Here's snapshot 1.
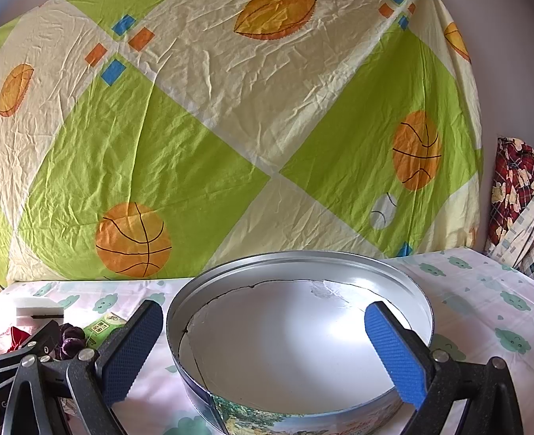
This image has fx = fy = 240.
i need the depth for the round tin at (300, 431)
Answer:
About 102 mm.
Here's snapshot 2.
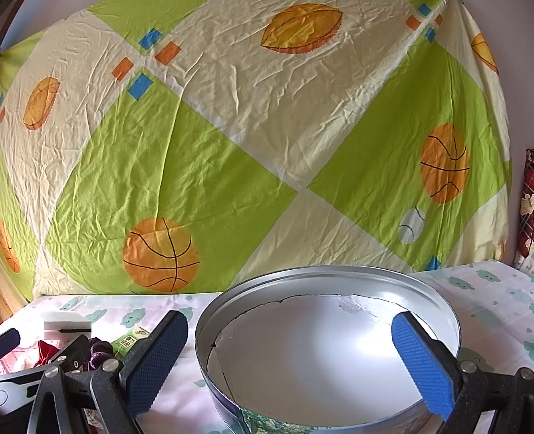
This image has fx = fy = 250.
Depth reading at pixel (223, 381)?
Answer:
About 206 mm.
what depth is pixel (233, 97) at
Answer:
About 345 mm.
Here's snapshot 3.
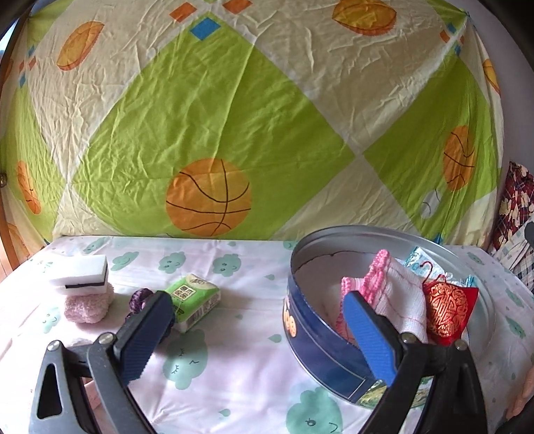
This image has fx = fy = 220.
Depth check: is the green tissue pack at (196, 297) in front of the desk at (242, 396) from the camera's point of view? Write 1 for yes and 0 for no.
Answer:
0
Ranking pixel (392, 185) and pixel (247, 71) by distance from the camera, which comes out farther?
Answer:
Pixel (392, 185).
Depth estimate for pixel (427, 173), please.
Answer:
About 356 mm.
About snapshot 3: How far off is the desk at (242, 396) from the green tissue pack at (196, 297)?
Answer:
About 117 mm.
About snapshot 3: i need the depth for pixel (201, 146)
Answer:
About 301 mm.
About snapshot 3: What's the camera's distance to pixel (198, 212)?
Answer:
About 354 mm.
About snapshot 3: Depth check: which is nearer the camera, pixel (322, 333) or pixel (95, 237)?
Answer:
Pixel (322, 333).
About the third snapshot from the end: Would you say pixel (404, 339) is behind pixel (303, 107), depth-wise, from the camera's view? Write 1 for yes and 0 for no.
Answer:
0
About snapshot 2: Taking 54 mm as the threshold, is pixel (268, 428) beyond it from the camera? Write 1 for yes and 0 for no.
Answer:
1
